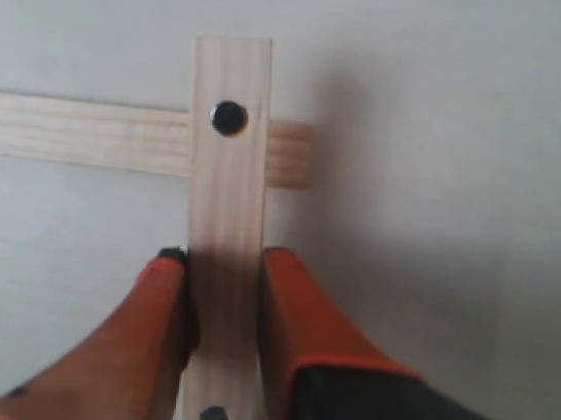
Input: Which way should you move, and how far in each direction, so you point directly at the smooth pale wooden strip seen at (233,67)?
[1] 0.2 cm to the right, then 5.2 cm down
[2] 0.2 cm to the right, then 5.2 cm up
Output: 2
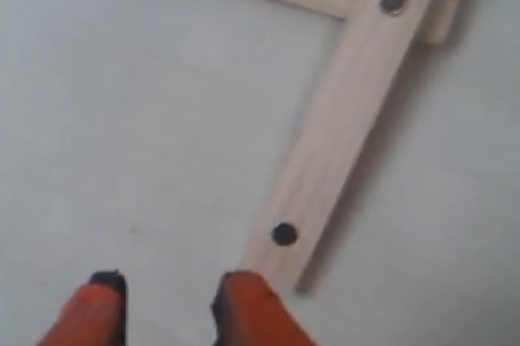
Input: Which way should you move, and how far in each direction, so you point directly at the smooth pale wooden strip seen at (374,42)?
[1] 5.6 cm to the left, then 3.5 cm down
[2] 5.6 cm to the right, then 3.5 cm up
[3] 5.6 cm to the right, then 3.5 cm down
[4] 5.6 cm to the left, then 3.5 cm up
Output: 2
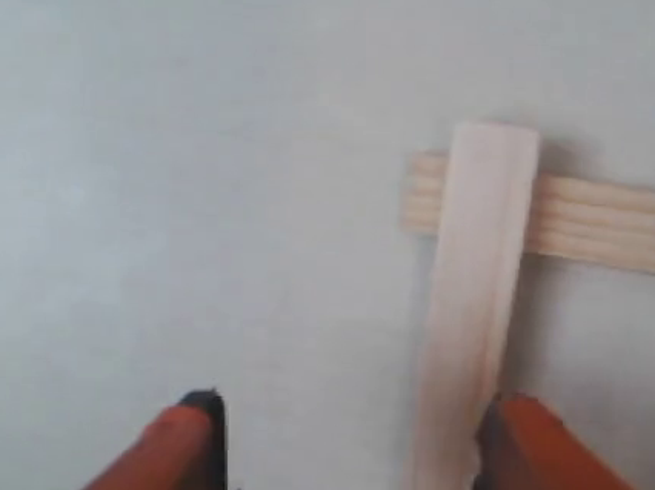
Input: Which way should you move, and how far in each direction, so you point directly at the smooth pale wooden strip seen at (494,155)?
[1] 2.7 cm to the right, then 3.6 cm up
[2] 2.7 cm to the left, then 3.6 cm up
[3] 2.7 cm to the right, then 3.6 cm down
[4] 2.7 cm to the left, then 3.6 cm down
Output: 1
